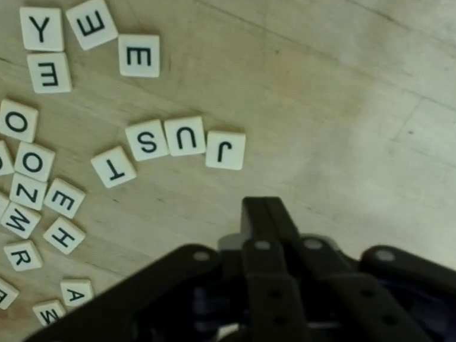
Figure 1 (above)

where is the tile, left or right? Left
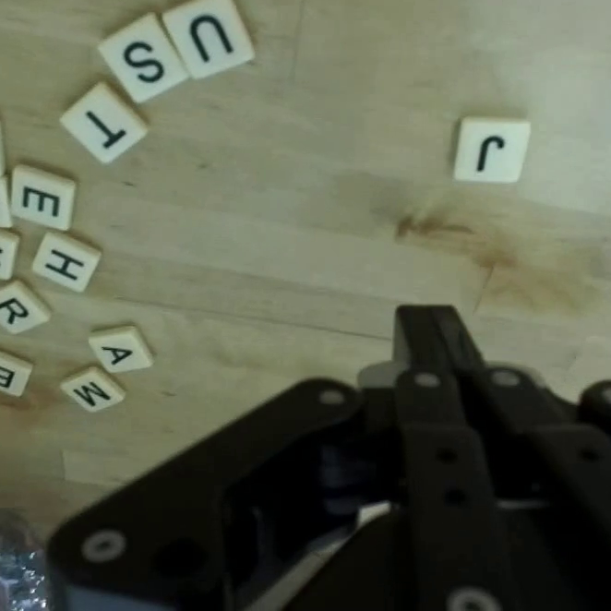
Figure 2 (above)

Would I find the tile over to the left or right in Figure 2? Left
